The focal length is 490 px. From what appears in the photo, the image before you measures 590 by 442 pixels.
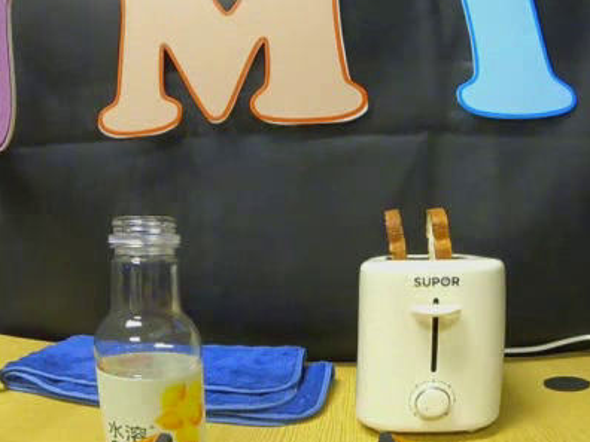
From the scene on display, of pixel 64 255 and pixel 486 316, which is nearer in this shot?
pixel 486 316

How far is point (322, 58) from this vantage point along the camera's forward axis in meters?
0.572

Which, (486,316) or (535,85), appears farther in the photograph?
(535,85)

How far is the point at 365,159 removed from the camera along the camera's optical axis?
1.865 ft

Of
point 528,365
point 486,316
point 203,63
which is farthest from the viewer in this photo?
point 203,63

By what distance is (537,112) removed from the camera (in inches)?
20.81

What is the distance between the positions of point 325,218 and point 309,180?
55 mm

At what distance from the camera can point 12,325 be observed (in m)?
0.671

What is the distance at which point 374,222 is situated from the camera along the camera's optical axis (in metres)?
0.568

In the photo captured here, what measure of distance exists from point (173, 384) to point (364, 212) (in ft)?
1.304

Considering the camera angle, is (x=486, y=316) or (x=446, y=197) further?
(x=446, y=197)

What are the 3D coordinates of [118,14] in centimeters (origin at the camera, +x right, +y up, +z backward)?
(-26.4, 35.7, -62.5)

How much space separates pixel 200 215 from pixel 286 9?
0.330 metres

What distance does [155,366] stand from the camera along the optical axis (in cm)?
21.2

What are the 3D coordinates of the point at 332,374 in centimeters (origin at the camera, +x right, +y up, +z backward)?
(4.2, -19.0, -49.8)

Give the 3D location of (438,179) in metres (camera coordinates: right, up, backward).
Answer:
(0.173, 0.058, -0.554)

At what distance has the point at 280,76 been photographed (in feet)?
1.907

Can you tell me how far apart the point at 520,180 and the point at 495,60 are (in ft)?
0.577

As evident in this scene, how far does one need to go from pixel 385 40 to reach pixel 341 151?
17.3 cm

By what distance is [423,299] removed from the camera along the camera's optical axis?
0.336 meters

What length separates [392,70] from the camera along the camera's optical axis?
1.838ft

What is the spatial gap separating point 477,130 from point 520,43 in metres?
0.151

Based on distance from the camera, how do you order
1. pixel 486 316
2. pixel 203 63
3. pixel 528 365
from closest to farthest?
pixel 486 316
pixel 528 365
pixel 203 63
